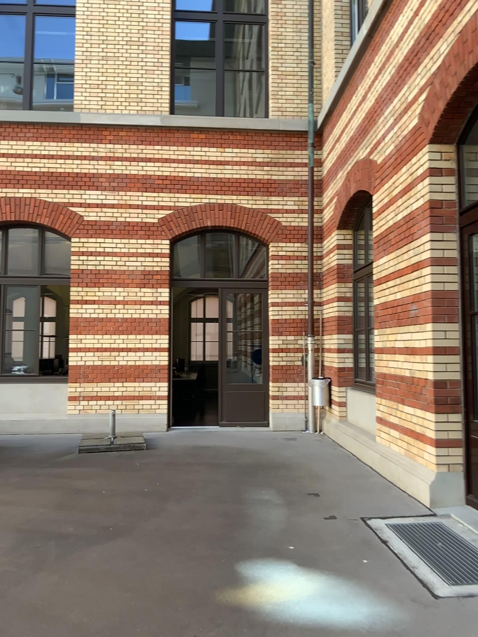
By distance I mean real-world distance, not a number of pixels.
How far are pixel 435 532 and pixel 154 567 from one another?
2.03 metres

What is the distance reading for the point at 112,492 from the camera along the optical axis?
16.1 feet

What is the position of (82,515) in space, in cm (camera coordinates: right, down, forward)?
(-127, 160, 429)

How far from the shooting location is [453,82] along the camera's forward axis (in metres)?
4.21

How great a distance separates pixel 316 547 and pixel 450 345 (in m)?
2.04

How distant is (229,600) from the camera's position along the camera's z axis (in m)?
2.89

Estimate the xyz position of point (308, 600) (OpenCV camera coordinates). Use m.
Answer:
(0.37, 1.53, 2.87)

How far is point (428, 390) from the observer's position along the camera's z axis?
4785 millimetres

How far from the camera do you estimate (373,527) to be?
3.95 meters

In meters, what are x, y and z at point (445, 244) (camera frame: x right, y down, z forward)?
(1.78, -0.63, 4.59)

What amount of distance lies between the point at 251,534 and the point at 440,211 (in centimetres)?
312

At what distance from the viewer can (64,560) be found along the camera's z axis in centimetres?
344

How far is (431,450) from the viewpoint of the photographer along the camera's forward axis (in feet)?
15.6

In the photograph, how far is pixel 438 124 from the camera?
4613 millimetres

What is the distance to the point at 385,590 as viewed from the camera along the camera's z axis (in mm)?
2969
